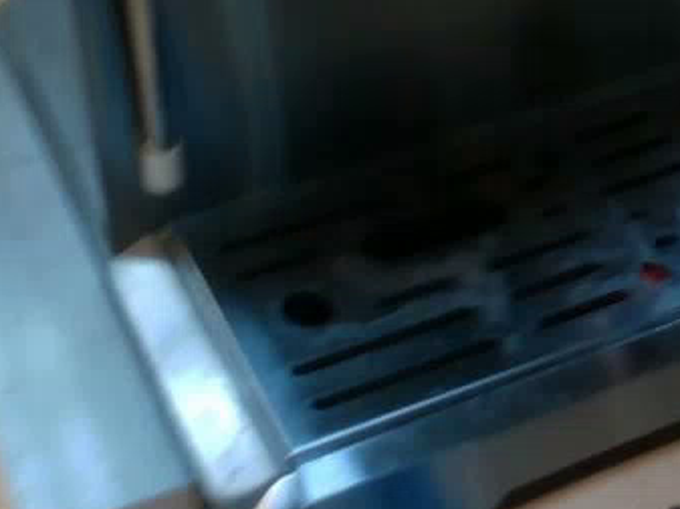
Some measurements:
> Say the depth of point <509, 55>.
Around 0.458 meters
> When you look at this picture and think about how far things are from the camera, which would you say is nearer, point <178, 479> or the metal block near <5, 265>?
Point <178, 479>
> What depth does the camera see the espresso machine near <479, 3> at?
Around 0.438 meters
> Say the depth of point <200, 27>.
Around 0.393 meters
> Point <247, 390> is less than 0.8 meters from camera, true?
Yes
